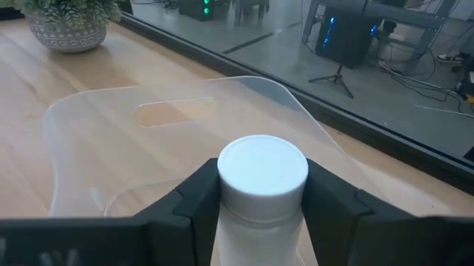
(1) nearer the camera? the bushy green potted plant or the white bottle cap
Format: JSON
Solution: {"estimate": "white bottle cap"}
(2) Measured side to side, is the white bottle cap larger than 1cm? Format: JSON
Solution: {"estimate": true}
